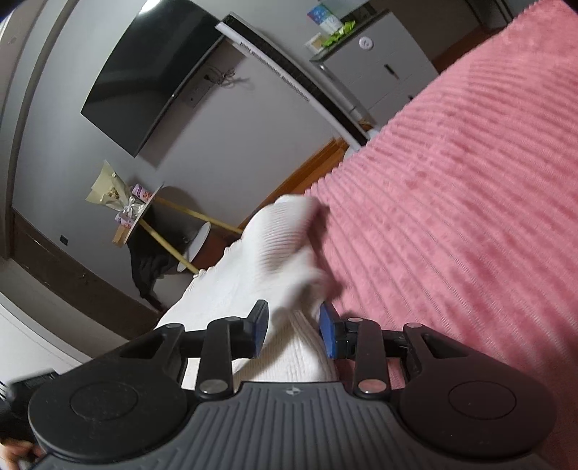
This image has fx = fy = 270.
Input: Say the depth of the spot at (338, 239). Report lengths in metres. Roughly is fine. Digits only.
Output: 0.22
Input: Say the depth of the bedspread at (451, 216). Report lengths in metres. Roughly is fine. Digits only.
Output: 0.14
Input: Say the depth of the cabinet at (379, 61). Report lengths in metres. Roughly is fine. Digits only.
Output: 0.82
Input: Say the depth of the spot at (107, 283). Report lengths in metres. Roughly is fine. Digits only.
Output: 2.15
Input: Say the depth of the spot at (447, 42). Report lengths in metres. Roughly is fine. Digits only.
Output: 1.00
